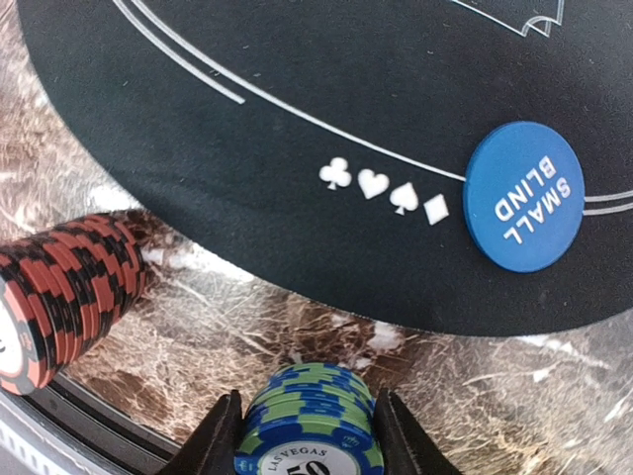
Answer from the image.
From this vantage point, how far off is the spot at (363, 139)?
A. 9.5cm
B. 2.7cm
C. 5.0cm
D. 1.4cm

A

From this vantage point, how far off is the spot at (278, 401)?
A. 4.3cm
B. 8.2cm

B

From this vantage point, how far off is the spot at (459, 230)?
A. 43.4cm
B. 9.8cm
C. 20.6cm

B

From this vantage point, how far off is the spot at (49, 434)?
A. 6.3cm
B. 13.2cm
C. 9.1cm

B

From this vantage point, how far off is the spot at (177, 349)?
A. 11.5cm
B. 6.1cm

A

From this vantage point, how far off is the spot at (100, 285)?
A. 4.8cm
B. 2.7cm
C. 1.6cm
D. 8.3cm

D

